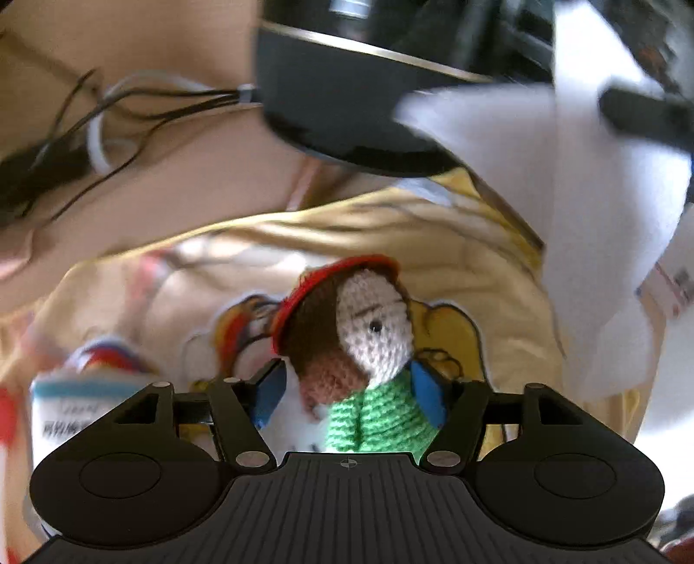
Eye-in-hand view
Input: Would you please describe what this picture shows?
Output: A black two-fingered gripper reaches toward a small knitted doll with a red-trimmed brown head and a green body, lying on a yellow printed cloth, with a shiny black object, cables and blurry white items around it.
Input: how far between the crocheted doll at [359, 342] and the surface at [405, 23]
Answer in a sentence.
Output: Measured in 3D, the distance from the crocheted doll at [359, 342] to the surface at [405, 23] is 17.8 cm.
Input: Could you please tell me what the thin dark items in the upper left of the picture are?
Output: Black cables
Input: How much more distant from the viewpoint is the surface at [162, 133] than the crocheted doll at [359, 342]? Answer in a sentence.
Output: Compared with the crocheted doll at [359, 342], the surface at [162, 133] is farther from the lens by 15.2 cm.
